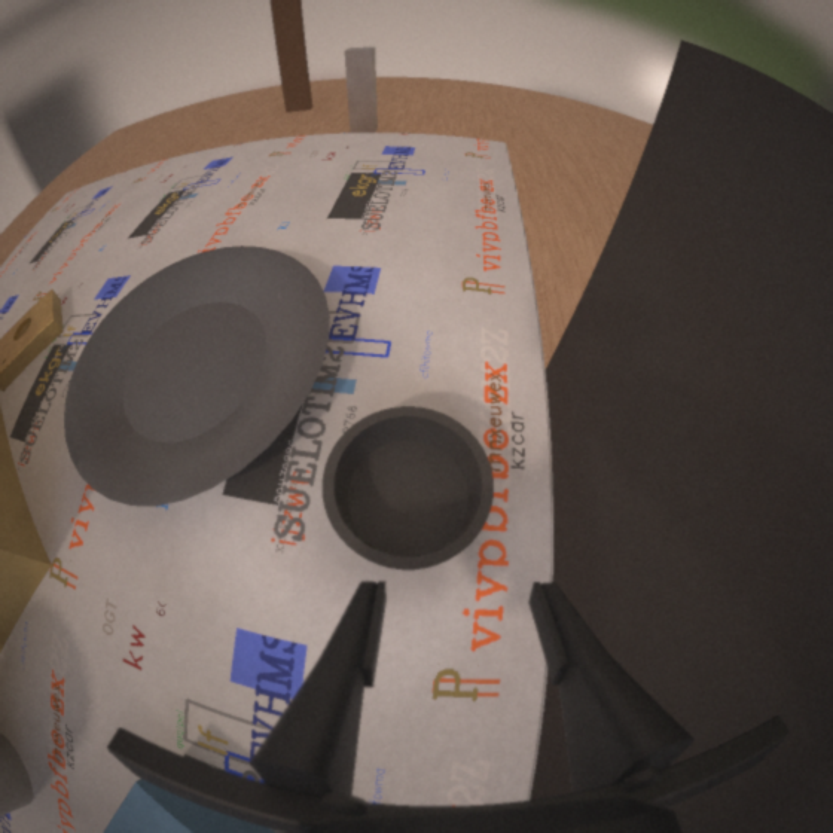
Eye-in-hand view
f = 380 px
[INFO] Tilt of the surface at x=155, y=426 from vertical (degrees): 90
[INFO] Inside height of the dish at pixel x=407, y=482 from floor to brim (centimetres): 1.6
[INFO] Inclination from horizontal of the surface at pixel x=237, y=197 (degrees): 0
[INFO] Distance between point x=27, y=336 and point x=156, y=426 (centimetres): 17.2
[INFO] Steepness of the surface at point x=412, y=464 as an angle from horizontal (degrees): 0
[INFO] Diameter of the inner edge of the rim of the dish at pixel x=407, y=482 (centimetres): 4.8
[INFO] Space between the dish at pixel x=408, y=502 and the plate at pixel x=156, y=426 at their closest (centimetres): 2.2
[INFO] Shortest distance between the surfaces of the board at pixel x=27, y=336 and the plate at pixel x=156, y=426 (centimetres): 7.0
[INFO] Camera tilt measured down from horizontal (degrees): 62
